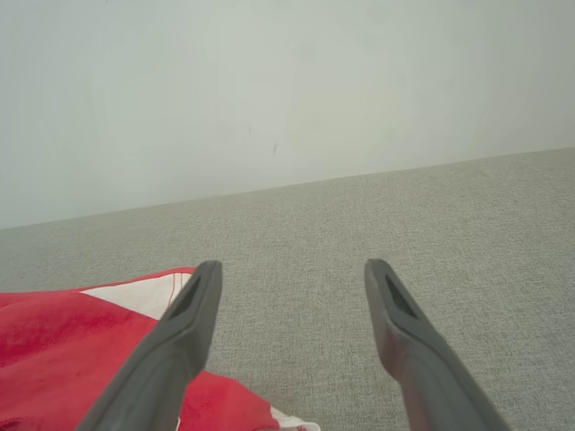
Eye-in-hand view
Operator: camera to the spot at pixel [437, 192] distance pls
[m] Roughly is fine.
Robot: about 0.33 m
Operator: Out of the spot at pixel [513, 363] and the spot at pixel [504, 174], which is closer in?
Robot: the spot at pixel [513, 363]
Operator: Which of the spot at pixel [125, 122] and the spot at pixel [45, 322] is at the front, depth-wise?
Robot: the spot at pixel [45, 322]
Operator: I need the actual distance from the spot at pixel [438, 190] to the spot at pixel [125, 122], not the on-screen one. [m] Roughly is fine.
Robot: about 0.46 m
Operator: From where this photo was taken, how far away is the spot at pixel [447, 155] (m)? Roughly is fine.
Robot: about 0.54 m
Operator: What depth does the camera see the spot at pixel [438, 190] at (m)? Roughly is fine.
Robot: about 0.34 m
